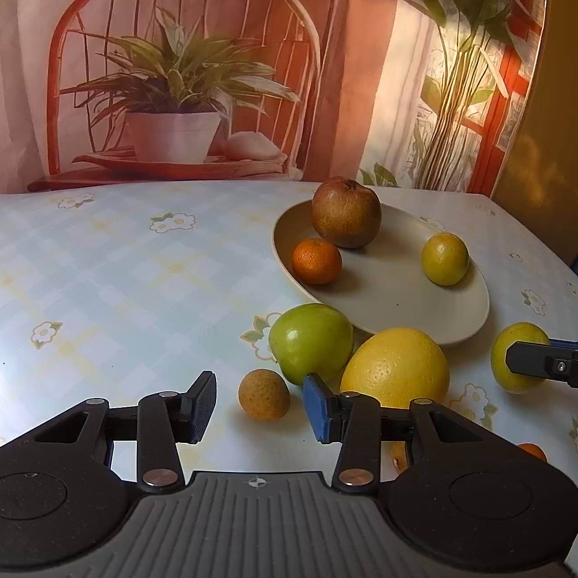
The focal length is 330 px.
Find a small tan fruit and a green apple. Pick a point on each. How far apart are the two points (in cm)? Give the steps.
Small tan fruit: at (263, 394), depth: about 16.2 cm
Green apple: at (310, 338), depth: about 16.9 cm
Offset across the image: about 3.6 cm
Depth offset = 16.9 - 16.2 = 0.7 cm
Total distance = sqrt(offset across the image^2 + depth offset^2) = sqrt(3.6^2 + 0.7^2) = 3.7 cm
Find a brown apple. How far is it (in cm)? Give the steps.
Location: (344, 207)
Opposite edges: (313, 195), (378, 230)
Span in the image = sqrt((378 - 313)^2 + (230 - 195)^2) = 74 px
Real span: about 6.4 cm
Distance from the camera = focal length * real span / span in the image = 330 * 6.4 / 74 = 28.5 cm
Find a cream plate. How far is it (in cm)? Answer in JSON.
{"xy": [381, 290], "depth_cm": 25.9}
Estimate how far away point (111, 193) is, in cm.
34.9
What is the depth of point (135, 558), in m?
0.04
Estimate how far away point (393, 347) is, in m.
0.15
